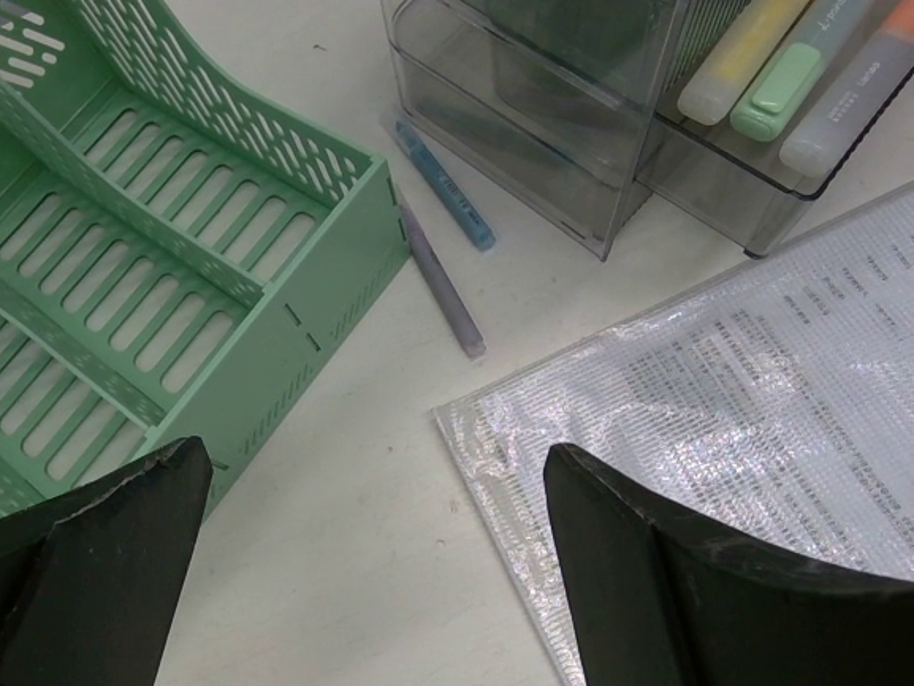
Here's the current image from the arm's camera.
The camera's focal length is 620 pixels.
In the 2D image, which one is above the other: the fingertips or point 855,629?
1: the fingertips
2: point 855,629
1: the fingertips
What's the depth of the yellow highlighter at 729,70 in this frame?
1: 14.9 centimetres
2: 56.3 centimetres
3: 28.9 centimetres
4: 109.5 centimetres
3: 28.9 centimetres
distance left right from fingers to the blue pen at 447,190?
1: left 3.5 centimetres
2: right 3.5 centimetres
2: right 3.5 centimetres
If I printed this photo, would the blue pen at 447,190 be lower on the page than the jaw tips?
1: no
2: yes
1: no
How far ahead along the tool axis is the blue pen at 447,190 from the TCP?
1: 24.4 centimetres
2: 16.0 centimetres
1: 24.4 centimetres
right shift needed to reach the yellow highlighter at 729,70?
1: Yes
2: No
1: Yes
